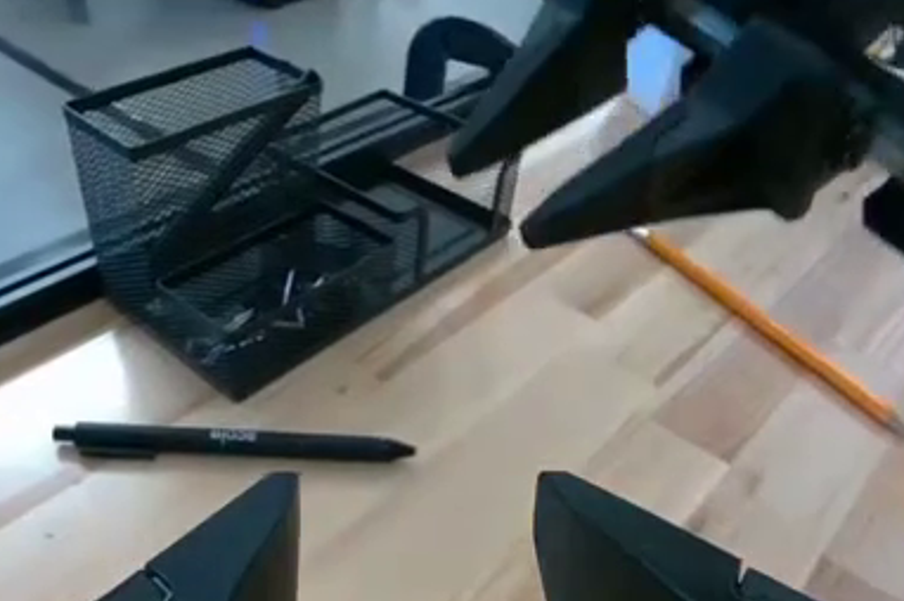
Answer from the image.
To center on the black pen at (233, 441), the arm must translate left.
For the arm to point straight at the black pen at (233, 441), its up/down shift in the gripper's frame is 7 centimeters down.
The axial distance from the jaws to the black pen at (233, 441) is 18 centimeters.
